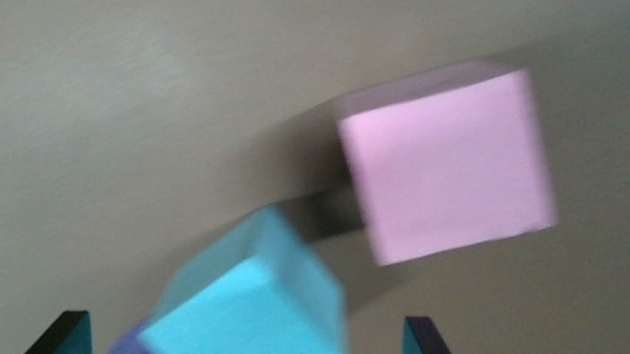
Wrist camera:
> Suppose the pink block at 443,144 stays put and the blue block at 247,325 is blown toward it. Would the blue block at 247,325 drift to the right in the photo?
yes
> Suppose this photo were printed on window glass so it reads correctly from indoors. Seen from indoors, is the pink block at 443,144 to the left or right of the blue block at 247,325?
right
